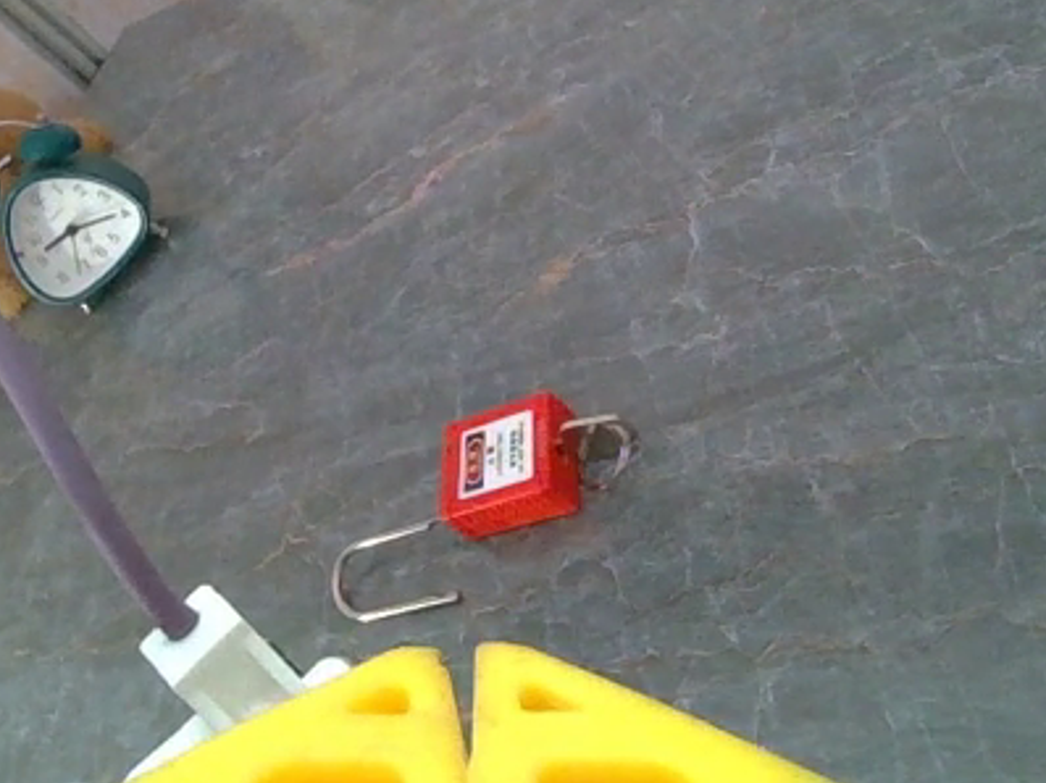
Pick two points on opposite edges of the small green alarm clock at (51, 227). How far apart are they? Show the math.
Physical size ≈ 8.5 cm
Endpoints: (11, 266), (117, 164)
Size in the image = sqrt((117 - 11)^2 + (266 - 164)^2) = 147 px
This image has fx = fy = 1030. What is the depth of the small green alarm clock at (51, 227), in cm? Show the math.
Distance from the camera = focal length * physical size / size in the image = 1030 * 8.5 / 147 = 59.6 cm
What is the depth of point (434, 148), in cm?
51.4
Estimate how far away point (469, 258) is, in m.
0.45
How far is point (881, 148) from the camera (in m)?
0.35
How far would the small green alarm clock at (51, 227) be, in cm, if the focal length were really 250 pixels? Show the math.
Distance from the camera = focal length * physical size / size in the image = 250 * 8.5 / 147 = 14.5 cm
